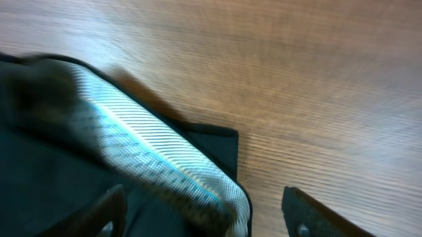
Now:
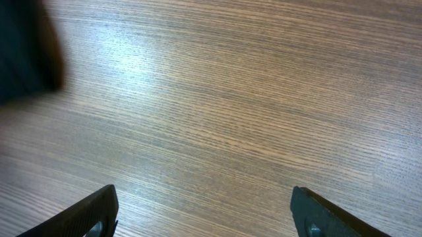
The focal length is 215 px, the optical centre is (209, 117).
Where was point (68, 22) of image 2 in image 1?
out of view
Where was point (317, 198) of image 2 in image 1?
on the gripper
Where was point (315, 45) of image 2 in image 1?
[315, 45]
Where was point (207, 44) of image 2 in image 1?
[166, 46]
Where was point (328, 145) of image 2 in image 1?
[334, 180]
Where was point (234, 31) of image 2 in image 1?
[203, 27]
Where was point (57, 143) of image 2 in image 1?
out of view
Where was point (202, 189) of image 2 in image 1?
out of view
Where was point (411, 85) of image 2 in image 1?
out of view
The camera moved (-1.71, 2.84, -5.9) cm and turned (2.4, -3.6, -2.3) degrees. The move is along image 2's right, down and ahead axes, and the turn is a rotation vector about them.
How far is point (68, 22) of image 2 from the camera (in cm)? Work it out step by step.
Same point in image 1: out of view, so can't triangulate
Depth ~ 24.7 cm
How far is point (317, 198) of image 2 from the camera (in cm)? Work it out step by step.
Same point in image 1: it moves with the camera, so can't triangulate
Depth ~ 7.8 cm
